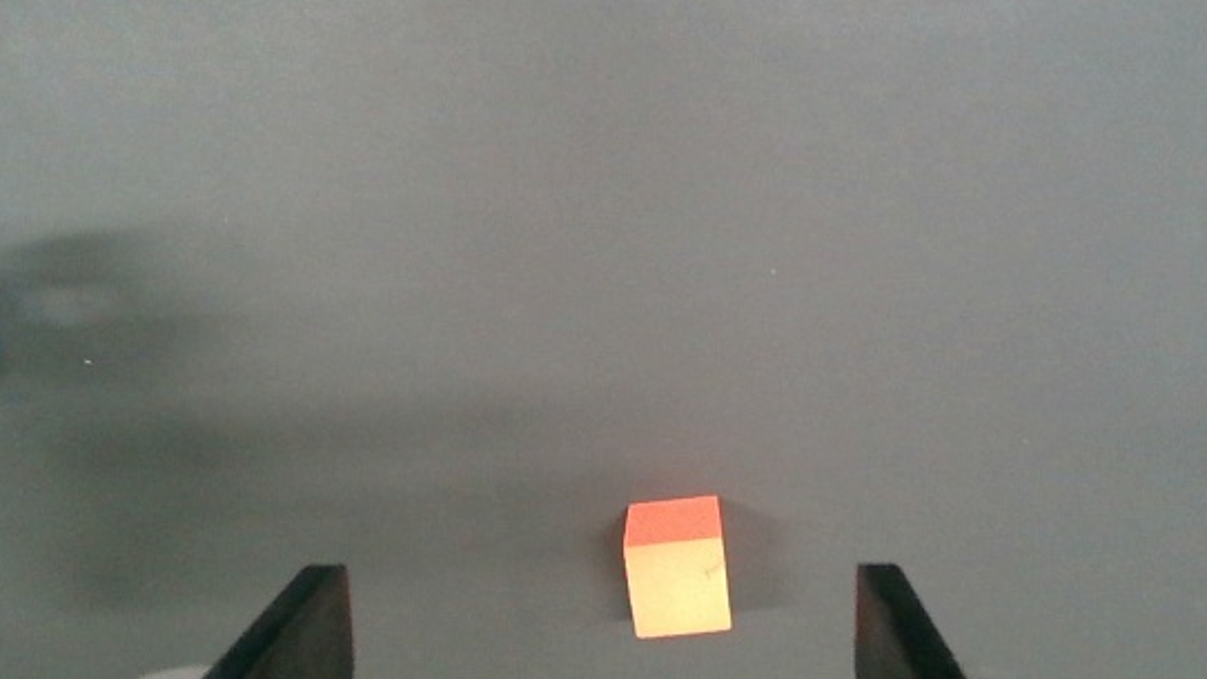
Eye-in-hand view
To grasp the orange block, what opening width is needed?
6.2 centimeters

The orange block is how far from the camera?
53.2 centimeters

